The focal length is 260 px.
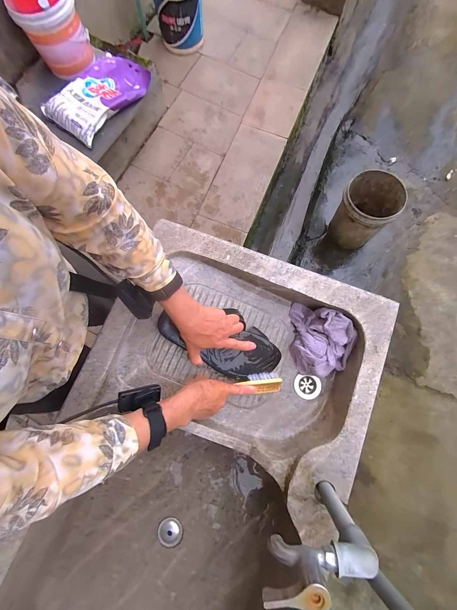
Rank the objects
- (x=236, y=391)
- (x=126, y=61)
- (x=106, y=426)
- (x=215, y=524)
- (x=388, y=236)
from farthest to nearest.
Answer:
1. (x=388, y=236)
2. (x=126, y=61)
3. (x=215, y=524)
4. (x=236, y=391)
5. (x=106, y=426)

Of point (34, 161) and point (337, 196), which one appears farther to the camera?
point (337, 196)

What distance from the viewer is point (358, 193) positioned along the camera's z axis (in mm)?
1684

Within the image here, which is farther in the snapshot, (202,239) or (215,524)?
(215,524)

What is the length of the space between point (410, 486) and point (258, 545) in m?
1.256

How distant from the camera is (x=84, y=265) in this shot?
58.7cm

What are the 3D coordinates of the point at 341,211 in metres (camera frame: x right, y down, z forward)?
(0.672, -0.559, 1.539)

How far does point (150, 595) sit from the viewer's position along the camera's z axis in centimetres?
60.7

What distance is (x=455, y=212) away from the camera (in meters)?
1.899

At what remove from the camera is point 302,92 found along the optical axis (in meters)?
1.639

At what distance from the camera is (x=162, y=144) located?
1507 mm

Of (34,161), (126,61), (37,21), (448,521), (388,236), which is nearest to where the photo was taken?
(34,161)

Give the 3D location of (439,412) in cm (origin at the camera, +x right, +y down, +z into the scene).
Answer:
(117.5, 59.7, 144.0)

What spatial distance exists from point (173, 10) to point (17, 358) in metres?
2.026

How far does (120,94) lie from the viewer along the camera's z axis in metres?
1.171

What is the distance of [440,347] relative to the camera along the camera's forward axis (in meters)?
1.580

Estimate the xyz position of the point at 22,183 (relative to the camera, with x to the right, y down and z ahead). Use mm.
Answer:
(-183, -107, 229)

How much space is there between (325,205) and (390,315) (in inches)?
59.71

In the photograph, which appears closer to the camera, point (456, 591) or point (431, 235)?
point (456, 591)

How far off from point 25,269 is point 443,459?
6.393ft

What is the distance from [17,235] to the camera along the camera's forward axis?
0.218 metres

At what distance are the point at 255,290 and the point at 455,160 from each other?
243.7 cm

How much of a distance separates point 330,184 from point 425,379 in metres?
1.405
